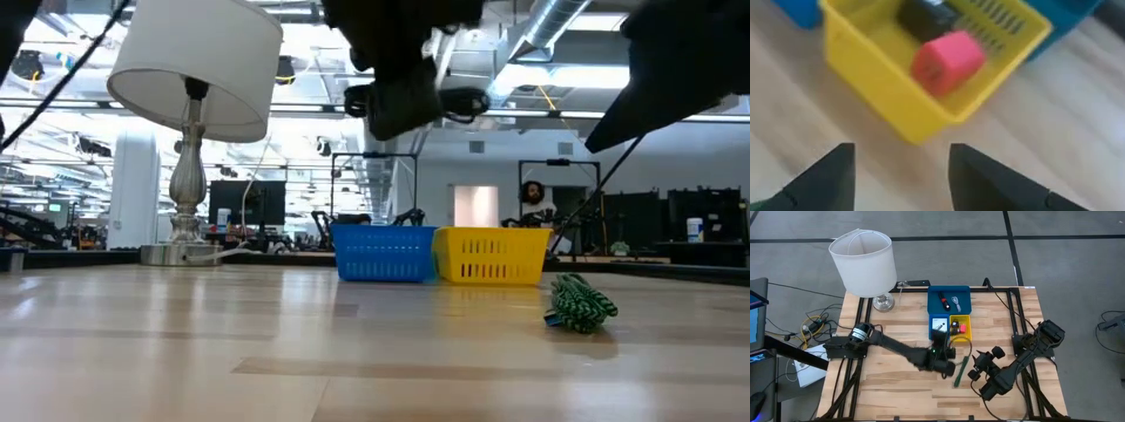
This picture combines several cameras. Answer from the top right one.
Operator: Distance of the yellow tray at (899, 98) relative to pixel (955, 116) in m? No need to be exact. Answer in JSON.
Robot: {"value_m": 0.04}
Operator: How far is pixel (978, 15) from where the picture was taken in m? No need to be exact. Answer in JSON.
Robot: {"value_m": 0.34}
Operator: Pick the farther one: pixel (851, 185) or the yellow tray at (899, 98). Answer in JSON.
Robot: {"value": "yellow tray at (899, 98)"}
